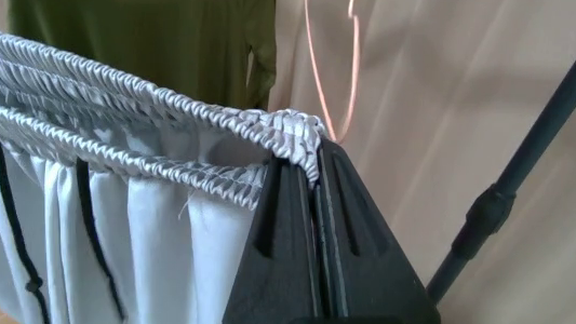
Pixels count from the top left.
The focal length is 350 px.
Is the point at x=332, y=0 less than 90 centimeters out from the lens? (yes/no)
yes
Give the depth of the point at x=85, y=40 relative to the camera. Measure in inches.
21.3 inches
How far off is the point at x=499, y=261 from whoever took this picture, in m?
0.707 meters
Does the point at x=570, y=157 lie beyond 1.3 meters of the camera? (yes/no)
no
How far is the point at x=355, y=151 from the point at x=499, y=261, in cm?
36.7 centimeters
